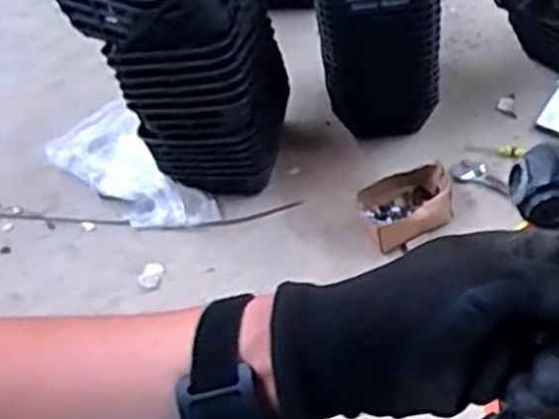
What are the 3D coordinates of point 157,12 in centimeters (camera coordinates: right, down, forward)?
(-21.0, -36.7, 148.8)

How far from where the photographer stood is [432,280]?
299 millimetres

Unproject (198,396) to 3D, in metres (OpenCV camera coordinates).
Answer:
(-0.032, 0.080, 0.331)

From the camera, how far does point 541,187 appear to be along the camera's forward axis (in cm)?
27.5

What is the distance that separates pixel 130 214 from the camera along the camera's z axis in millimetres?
1857

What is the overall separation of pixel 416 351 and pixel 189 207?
1.572 metres

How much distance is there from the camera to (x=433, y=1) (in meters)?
1.490

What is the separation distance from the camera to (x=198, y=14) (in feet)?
4.838

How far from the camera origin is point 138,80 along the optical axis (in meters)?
1.596

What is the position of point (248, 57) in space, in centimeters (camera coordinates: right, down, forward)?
(-5.0, -30.7, 156.8)

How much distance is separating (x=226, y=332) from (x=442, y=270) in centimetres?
10.1

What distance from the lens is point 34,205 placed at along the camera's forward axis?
76.45 inches

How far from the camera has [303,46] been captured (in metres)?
2.017

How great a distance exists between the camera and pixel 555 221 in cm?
28.6

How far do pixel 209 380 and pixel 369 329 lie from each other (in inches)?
2.91

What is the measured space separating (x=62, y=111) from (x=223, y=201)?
1.660ft

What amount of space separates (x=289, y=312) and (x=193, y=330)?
52mm
